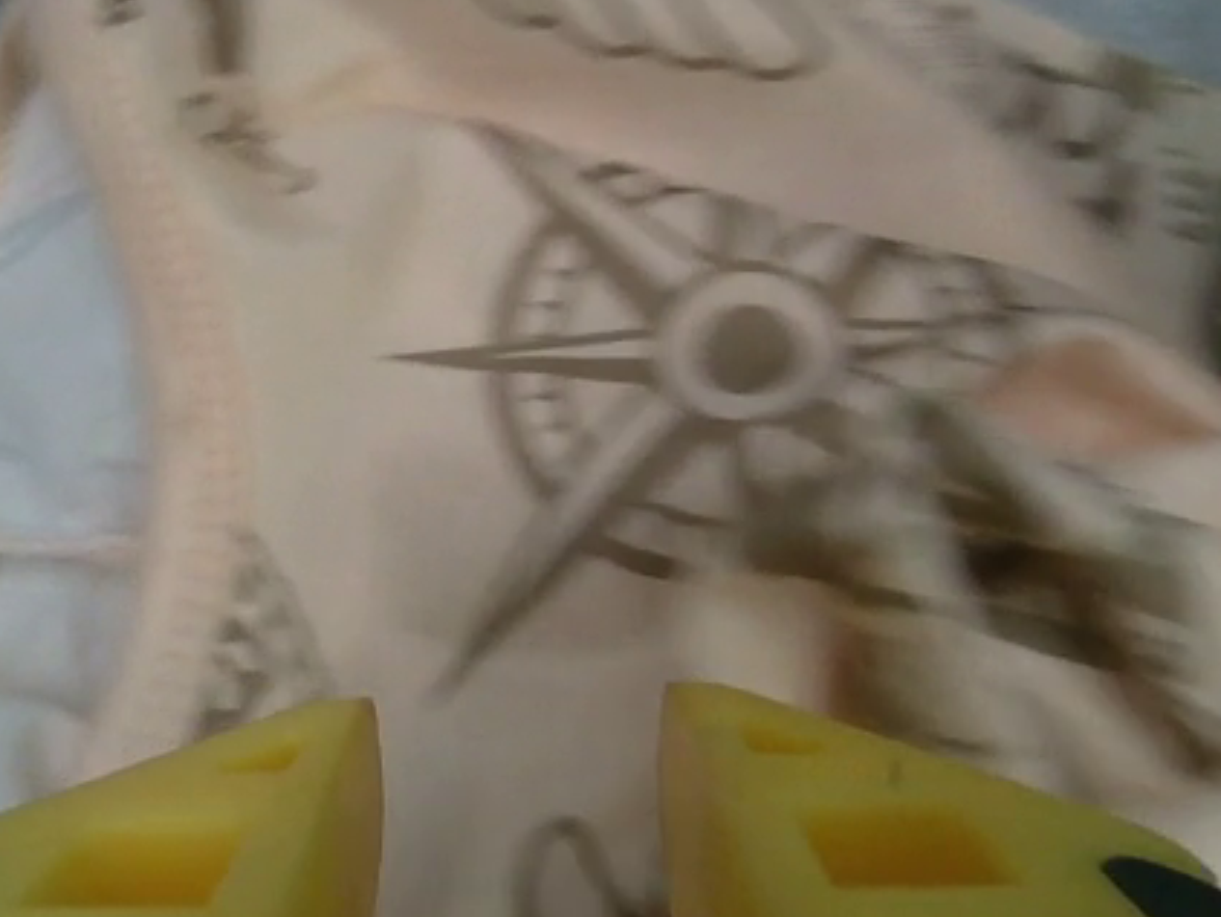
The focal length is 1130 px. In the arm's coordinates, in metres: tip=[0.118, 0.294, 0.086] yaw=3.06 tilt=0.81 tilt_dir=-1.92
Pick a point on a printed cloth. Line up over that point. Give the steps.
Printed cloth: at (739, 351)
Spot straight below the gripper: (388, 731)
Offset right in the picture ≈ 0.044 m
Offset up in the picture ≈ 0.050 m
Picture right, in the arm's axes = (cos(yaw), sin(yaw)) = (cos(3.06), sin(3.06)) = (-0.997, 0.082)
Picture up, in the arm's axes = (-sin(yaw), cos(yaw)) = (-0.082, -0.997)
Move = offset right × picture right + offset up × picture up = 0.044 × (-0.997, 0.082) + 0.050 × (-0.082, -0.997) = (-0.048, -0.046) m
Goal = tip + move = (0.118, 0.294) + (-0.048, -0.046) = (0.070, 0.248) m
Distance to move = √((-0.048)² + (-0.046)²) = 0.066 m
Already lined up (within 0.02 m)? 0.066 ≥ 0.02, so no
